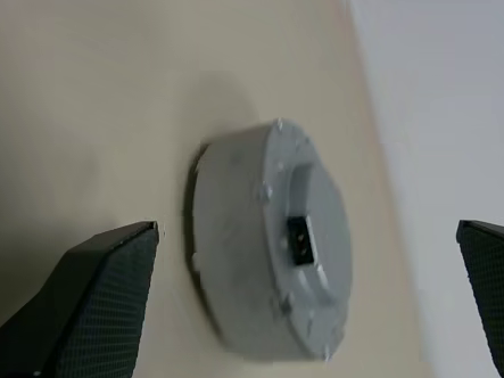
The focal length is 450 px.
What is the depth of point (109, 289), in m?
0.074
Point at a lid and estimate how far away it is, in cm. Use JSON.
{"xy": [273, 255], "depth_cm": 14.1}
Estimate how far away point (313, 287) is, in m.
0.155
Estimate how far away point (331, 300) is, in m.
0.160
